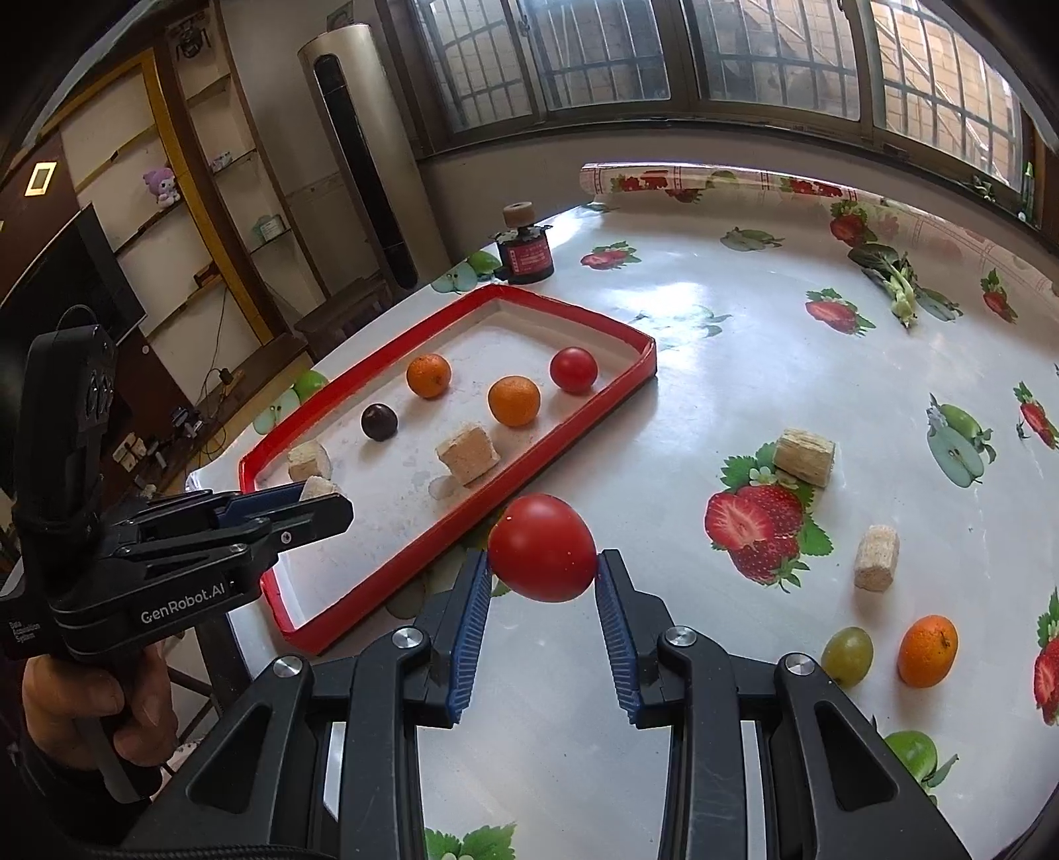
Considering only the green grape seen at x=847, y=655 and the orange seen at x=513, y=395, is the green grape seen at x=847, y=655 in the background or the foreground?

the foreground

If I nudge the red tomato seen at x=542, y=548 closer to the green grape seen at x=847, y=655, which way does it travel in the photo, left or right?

right

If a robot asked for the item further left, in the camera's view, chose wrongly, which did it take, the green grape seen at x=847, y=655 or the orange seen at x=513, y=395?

the green grape

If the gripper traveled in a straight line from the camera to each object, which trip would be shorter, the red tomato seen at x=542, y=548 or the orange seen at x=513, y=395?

the red tomato

